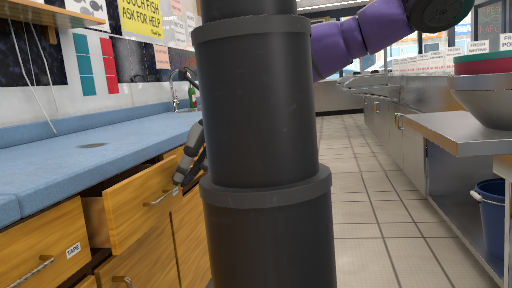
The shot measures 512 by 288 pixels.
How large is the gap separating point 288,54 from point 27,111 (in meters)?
1.410

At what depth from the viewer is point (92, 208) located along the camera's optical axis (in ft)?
2.653

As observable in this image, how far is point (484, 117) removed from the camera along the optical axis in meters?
0.733

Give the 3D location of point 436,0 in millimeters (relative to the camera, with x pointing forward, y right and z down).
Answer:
(654, 325, -258)

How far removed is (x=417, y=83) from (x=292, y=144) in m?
2.144

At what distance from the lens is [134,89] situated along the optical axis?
7.248ft

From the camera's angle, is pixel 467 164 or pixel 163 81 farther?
pixel 163 81

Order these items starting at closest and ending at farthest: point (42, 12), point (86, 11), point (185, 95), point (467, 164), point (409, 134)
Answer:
point (42, 12) < point (86, 11) < point (467, 164) < point (409, 134) < point (185, 95)

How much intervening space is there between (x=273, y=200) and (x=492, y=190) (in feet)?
4.984

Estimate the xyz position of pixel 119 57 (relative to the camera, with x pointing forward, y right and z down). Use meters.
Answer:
(2.067, -0.776, -0.492)

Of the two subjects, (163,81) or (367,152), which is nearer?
(163,81)

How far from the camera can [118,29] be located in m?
2.075

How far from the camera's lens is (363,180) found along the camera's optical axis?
3.028m

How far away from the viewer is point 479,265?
159.6 cm

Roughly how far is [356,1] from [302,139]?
8.406m

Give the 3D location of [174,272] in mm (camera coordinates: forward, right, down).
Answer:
(1177, -264, 416)

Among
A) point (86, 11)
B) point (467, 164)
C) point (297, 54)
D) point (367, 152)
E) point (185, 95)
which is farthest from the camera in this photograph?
point (367, 152)

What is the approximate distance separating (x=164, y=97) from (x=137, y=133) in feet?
4.286

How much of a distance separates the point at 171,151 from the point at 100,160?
38.3 centimetres

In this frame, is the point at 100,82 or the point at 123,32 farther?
the point at 123,32

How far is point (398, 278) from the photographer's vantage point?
5.112ft

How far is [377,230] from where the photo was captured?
2.049 metres

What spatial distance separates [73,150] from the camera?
1.057 m
